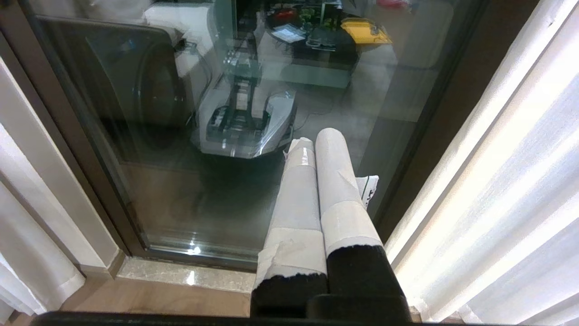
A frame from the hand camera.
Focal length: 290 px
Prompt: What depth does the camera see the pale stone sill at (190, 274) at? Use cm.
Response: 120.5cm

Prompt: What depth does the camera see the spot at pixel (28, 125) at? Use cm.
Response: 69.9cm

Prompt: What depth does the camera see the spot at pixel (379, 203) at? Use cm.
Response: 89.4cm

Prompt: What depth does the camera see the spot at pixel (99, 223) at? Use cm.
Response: 102.8cm

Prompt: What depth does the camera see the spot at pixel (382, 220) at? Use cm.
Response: 91.7cm

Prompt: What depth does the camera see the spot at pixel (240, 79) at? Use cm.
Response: 63.5cm

